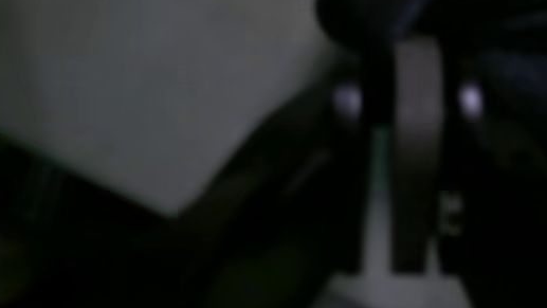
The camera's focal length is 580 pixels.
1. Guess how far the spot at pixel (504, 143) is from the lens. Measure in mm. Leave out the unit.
85
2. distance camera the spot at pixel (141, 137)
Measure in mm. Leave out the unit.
203
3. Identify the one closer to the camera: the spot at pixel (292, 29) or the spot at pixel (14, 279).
spot at pixel (292, 29)
